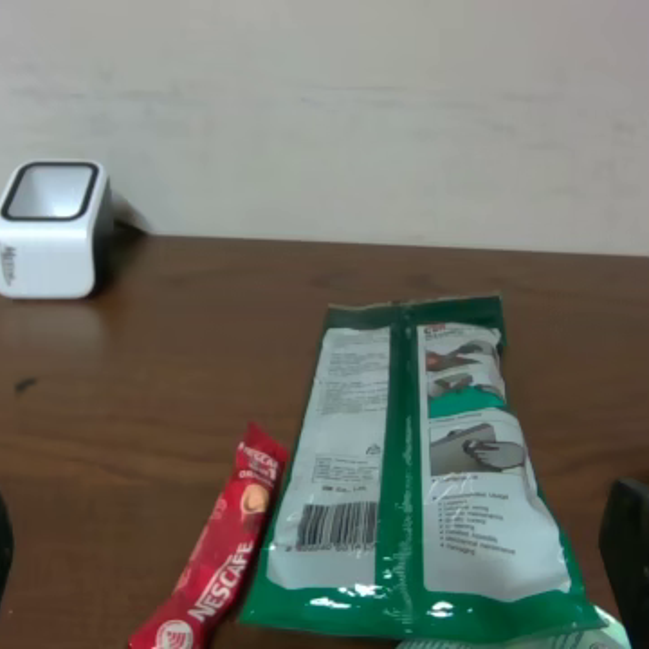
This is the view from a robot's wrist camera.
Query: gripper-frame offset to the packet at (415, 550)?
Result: Right by 51 millimeters; down by 122 millimeters; forward by 115 millimeters.
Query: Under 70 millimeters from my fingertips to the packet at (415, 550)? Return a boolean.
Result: False
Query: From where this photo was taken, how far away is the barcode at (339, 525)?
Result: 270 millimeters.
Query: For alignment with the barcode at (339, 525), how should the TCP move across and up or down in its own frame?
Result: Right by 20 millimeters; down by 127 millimeters.
